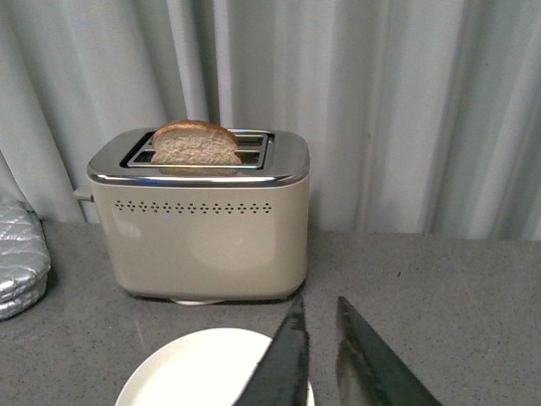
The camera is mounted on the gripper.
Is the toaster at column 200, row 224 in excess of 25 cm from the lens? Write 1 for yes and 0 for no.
1
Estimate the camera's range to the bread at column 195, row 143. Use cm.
Estimated at 43.2 cm.
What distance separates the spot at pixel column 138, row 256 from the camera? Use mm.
469 mm.
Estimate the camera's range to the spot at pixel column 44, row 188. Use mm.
I'd say 661 mm.
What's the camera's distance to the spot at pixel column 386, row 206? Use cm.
The camera is 66.6 cm from the spot at pixel column 386, row 206.
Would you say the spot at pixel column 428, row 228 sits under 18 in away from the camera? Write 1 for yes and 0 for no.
0
